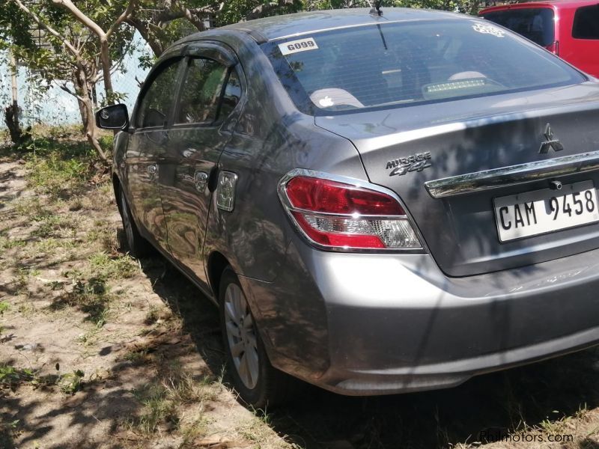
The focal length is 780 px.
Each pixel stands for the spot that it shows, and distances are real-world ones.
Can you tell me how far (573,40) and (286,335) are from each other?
8448 millimetres

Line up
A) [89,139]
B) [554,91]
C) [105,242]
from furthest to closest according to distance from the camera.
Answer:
[89,139] → [105,242] → [554,91]

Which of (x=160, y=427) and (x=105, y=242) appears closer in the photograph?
(x=160, y=427)

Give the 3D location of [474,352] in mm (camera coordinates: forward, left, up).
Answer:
(2670, -601, -439)

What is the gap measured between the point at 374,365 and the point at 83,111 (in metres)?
10.9

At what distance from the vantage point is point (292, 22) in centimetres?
386

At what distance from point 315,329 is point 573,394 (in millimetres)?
1387

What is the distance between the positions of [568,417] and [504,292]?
862 mm

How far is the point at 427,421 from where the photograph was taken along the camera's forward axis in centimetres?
330

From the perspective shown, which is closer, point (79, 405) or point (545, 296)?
point (545, 296)

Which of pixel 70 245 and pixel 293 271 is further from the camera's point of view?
pixel 70 245

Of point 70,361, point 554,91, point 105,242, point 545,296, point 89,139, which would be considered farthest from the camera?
point 89,139

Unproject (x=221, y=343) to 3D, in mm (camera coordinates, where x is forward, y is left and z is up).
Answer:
(4352, 438, -669)

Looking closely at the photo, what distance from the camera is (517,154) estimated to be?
2754mm

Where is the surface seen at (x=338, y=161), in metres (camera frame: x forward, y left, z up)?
(2.68, -0.13, 0.22)

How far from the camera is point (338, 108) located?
10.2 feet

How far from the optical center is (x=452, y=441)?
311cm

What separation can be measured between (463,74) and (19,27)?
8927mm

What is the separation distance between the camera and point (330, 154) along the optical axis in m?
2.71

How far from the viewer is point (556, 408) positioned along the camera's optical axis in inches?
130

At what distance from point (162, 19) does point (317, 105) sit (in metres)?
7.83

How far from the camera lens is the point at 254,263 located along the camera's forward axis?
304cm

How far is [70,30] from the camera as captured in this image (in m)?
10.9
